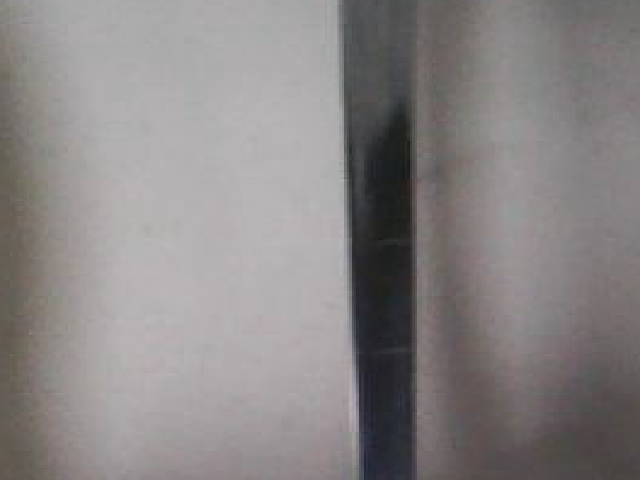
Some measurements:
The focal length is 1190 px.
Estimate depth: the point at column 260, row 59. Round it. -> 5 inches
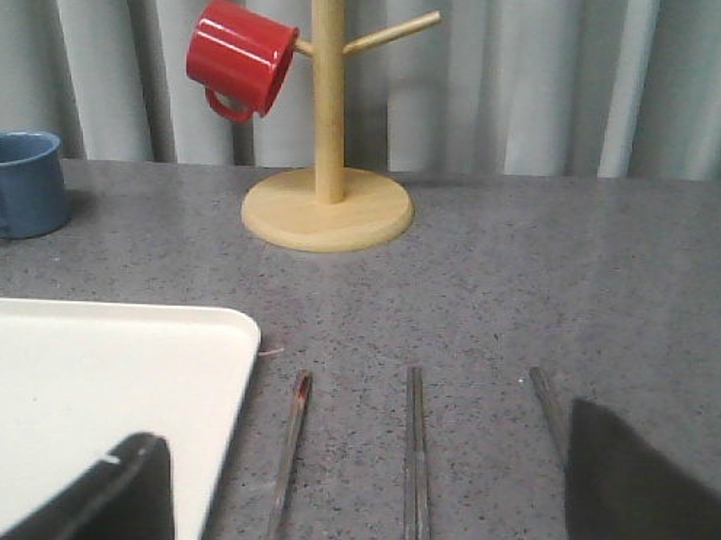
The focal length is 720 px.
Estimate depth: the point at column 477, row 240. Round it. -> 23 inches
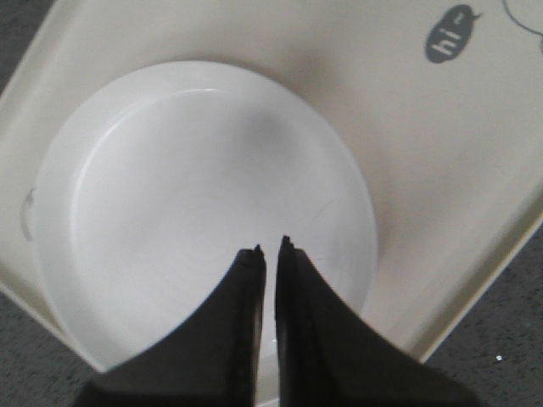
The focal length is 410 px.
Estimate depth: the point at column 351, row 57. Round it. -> 9 inches
